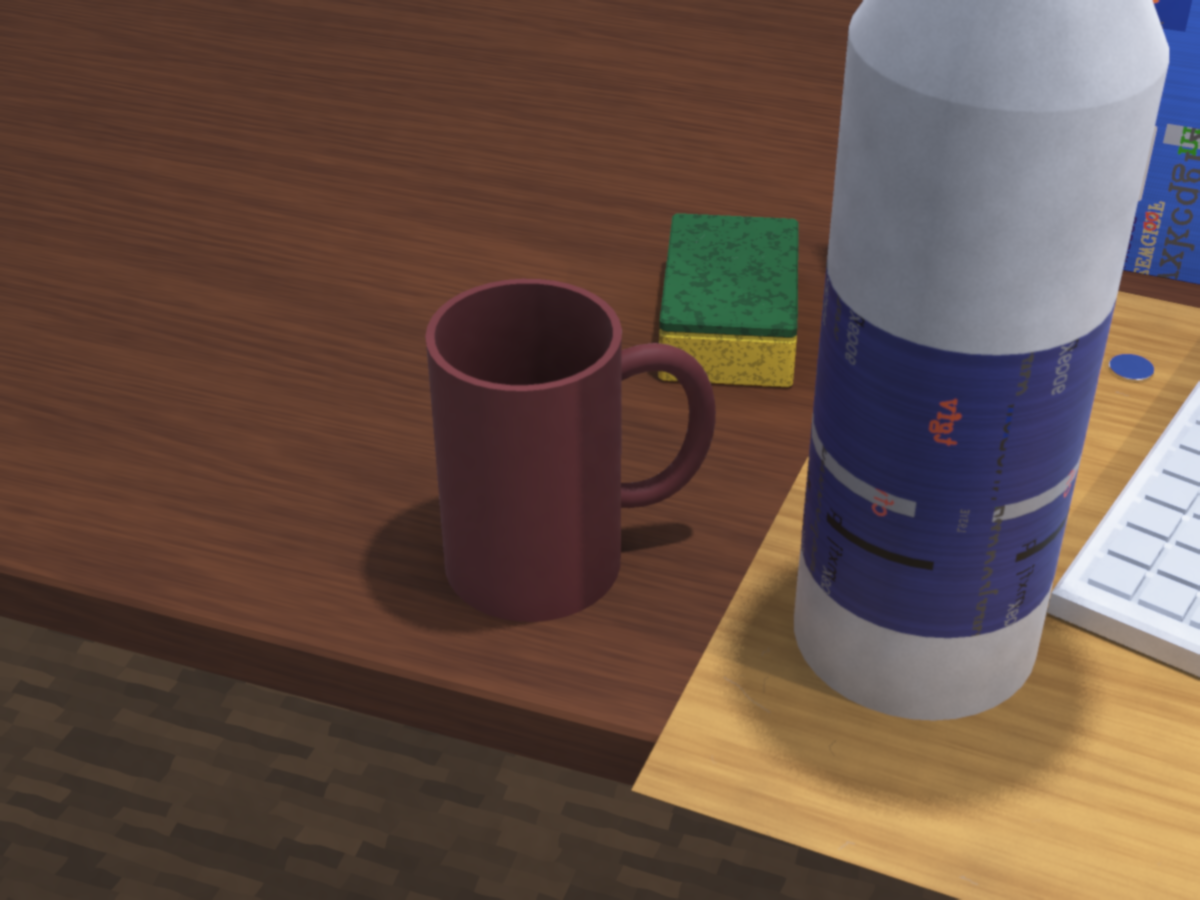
How far off is the coin at (1131,368) from whoever took this picture? In cm, please.
74.2 cm
Does the mug at (542,443) fall at a range of less than 30 cm from the camera? (yes/no)
No
How far away from the viewer does the sponge at (733,297) sit? In cm, please.
73.2 cm
Need depth of the spot at pixel (571,358) from the camera. In cm, please.
62.3 cm
How far into the scene is the spot at pixel (748,169), counting from the camera? In cm, please.
88.5 cm
Seen from the camera, which is farther off, the spot at pixel (809,324) or the spot at pixel (695,42)?
The spot at pixel (695,42)
which is deeper the spot at pixel (1054,279) or the spot at pixel (578,288)
The spot at pixel (578,288)
the camera and the spot at pixel (387,77) more than 190 cm apart? (yes/no)
No
